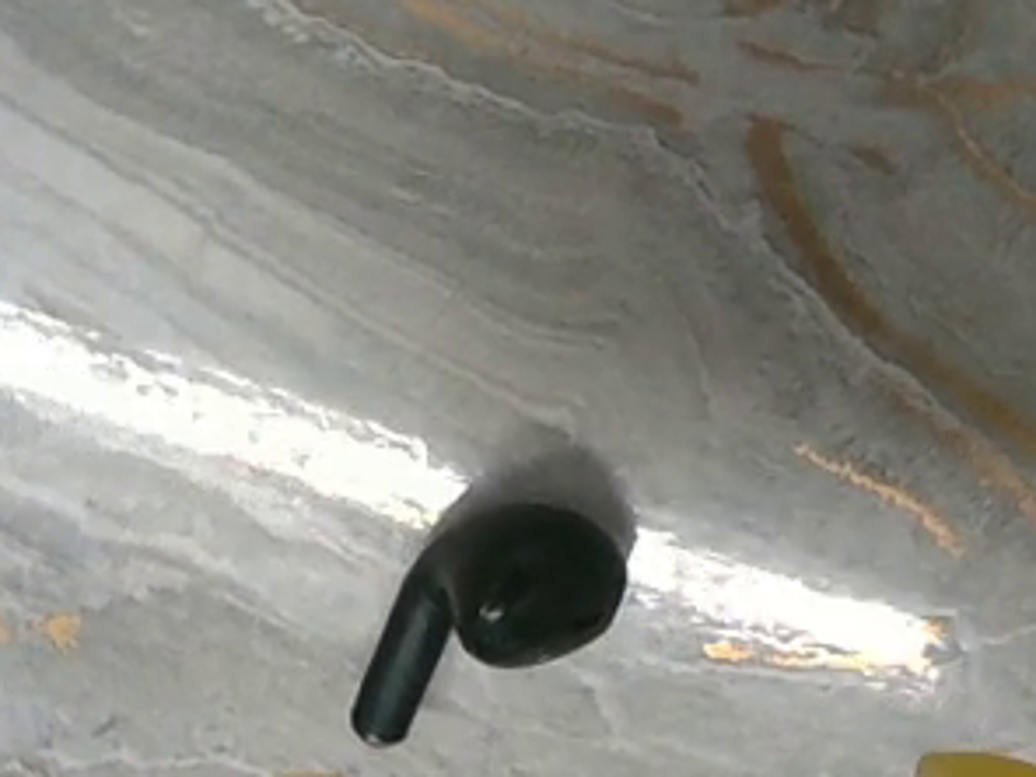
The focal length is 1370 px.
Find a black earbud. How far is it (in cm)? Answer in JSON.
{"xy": [523, 579], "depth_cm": 12.2}
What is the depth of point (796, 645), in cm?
13.0
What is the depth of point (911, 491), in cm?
12.4
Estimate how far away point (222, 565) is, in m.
0.135
